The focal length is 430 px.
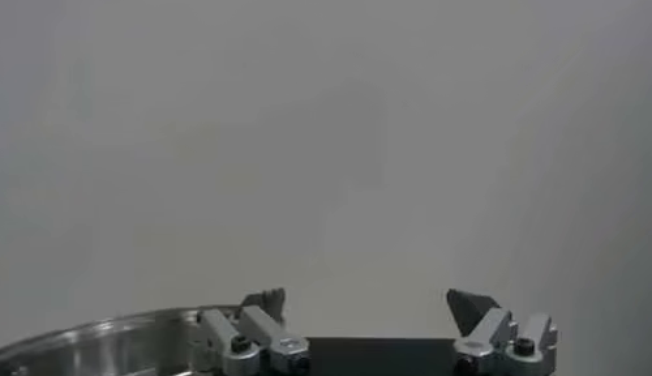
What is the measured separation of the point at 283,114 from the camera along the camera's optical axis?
2.018ft

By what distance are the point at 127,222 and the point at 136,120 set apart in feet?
0.465

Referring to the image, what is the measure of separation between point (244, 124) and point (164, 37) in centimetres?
15.6

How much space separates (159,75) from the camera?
23.73 inches

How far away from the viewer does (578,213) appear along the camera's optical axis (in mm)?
642

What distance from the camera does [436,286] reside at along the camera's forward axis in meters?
0.646

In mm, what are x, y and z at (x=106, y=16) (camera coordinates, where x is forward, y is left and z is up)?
(596, 293, 229)

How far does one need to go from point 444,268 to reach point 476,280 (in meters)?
0.055

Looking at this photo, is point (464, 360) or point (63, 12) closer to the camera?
point (464, 360)

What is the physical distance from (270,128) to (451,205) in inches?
11.33

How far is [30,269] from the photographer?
0.616 metres

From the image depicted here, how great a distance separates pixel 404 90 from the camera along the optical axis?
621mm

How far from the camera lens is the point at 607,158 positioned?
25.05 inches

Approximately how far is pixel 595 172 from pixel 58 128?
77.6 centimetres

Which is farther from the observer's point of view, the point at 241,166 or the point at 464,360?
the point at 241,166

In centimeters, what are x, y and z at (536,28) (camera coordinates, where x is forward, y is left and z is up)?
(62.0, -30.8, 23.3)

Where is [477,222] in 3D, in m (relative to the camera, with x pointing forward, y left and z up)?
(0.640, -0.230, -0.052)

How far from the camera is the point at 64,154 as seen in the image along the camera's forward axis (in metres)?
0.604

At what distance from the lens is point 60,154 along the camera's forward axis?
604 mm

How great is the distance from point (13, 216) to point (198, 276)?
26.0cm
